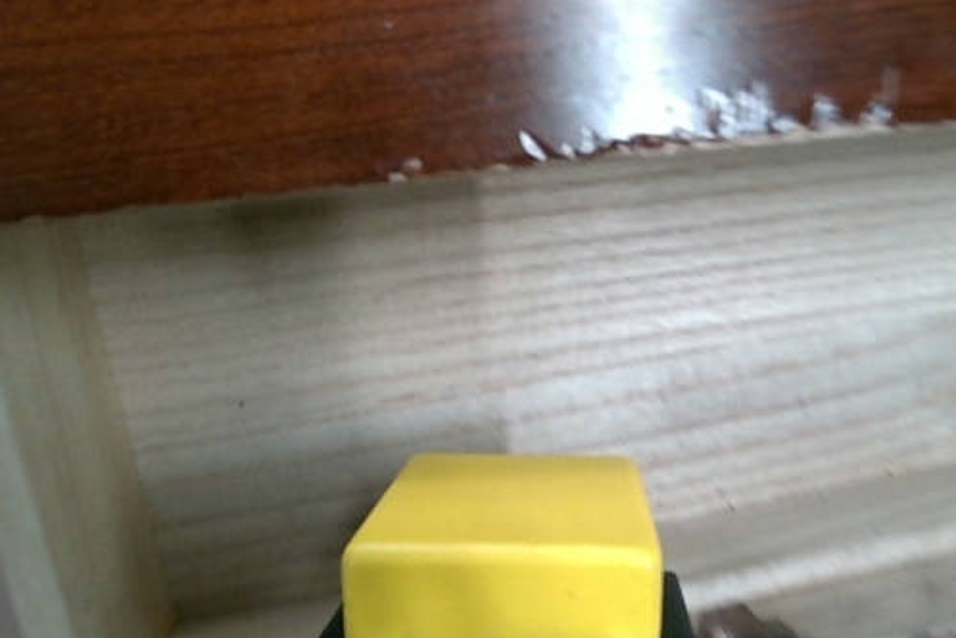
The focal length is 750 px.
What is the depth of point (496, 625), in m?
0.124
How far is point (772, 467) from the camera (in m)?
0.247
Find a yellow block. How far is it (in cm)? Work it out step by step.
Pixel: (501, 577)
Opposite edges: (346, 627), (659, 627)
Size in pixels = 659 − 346 = 313 px
Physical size ≈ 5.2 cm
Distance from the camera = focal length × physical size / size in pixels = 750 × 5.2 / 313 = 12.5 cm
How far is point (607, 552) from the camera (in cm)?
12.4
